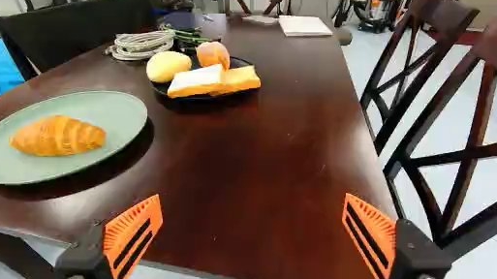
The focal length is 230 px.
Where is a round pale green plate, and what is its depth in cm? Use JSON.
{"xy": [128, 107], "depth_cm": 42.5}
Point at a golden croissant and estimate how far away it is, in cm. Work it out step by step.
Pixel: (59, 135)
Edges: (12, 135), (105, 135)
Apparent size = 105 - 12 = 93 px
True size ≈ 13.6 cm
Distance from the camera = focal length × true size / apparent size = 230 × 13.6 / 93 = 33.6 cm
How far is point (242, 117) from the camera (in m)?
0.431
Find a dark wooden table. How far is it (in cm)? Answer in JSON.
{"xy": [232, 162], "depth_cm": 33.8}
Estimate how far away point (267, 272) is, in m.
0.221
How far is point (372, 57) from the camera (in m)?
2.862
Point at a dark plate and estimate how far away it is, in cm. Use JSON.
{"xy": [189, 101], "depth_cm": 47.0}
